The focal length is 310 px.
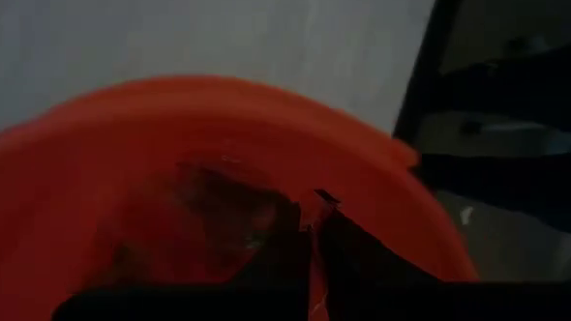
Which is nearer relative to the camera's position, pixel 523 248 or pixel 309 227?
pixel 309 227

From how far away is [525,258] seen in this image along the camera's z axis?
1.40 meters

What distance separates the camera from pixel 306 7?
0.17m

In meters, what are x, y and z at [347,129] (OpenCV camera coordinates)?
(0.036, -0.018, 0.183)

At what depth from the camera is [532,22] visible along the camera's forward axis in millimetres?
1280

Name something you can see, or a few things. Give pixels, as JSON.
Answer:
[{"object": "orange-red bucket", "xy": [166, 130]}]

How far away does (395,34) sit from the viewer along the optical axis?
187 mm

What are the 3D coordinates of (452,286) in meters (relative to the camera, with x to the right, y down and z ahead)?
(0.019, 0.014, 0.035)

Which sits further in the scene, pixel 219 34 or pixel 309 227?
pixel 219 34

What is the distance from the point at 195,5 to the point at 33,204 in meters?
0.12

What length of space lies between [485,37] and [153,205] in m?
1.46

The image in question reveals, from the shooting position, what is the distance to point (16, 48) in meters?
0.14

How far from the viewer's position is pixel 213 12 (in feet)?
0.52

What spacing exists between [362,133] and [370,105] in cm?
1.8

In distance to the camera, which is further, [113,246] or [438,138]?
[438,138]

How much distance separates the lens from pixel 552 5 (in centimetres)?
129.8

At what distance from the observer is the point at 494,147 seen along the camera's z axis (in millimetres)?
1260

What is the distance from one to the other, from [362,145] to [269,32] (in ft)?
0.27
